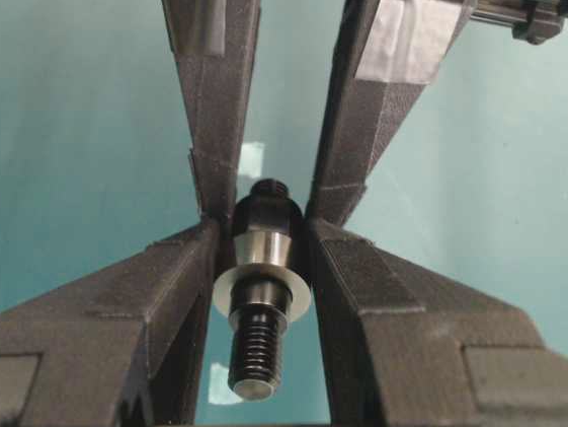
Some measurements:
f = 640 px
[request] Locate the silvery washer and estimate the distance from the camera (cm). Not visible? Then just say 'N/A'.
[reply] (x=262, y=253), 12.9 cm
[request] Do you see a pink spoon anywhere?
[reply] no
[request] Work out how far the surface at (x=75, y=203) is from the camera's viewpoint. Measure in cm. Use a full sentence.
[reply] The distance between the lens and the surface at (x=75, y=203) is 22.4 cm.
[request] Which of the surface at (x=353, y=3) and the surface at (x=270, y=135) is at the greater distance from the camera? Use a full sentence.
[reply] Of the surface at (x=353, y=3) and the surface at (x=270, y=135), the camera is farther from the surface at (x=270, y=135).
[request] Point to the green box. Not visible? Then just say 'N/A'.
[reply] N/A
